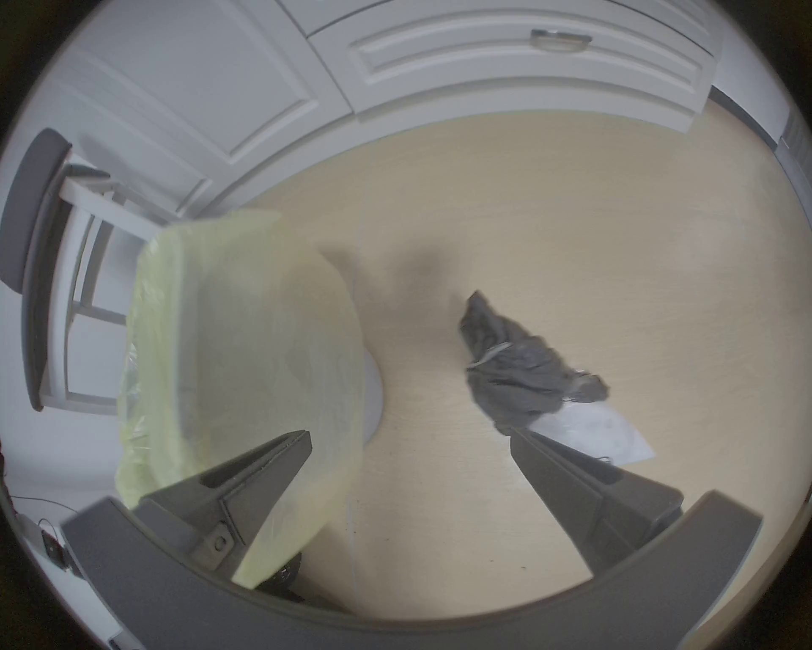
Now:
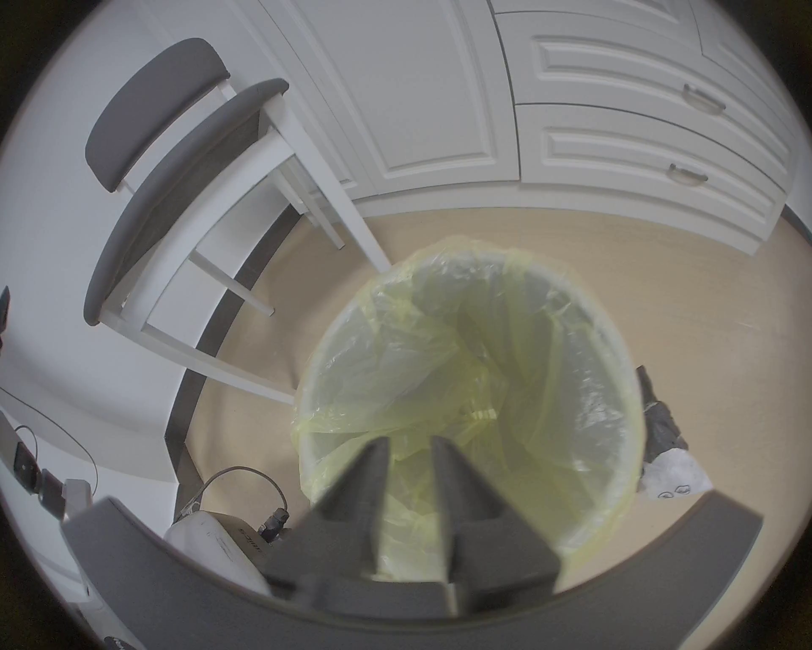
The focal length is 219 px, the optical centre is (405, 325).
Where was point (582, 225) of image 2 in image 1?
[441, 135]
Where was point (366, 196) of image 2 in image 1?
[226, 187]
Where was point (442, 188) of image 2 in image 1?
[286, 151]
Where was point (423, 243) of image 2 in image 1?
[281, 216]
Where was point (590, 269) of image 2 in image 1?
[447, 181]
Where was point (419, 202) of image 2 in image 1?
[274, 174]
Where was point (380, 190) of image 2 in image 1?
[234, 177]
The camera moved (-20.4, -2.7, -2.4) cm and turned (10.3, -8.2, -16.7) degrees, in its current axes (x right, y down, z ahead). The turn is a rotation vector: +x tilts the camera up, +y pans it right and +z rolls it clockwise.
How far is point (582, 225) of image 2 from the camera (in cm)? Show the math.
Match in image 1: (441, 135)
Lens distortion: too large to triangulate
Estimated depth: about 40.3 cm
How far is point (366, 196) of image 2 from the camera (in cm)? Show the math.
Match in image 1: (226, 187)
Lens distortion: too large to triangulate
Estimated depth: about 62.8 cm
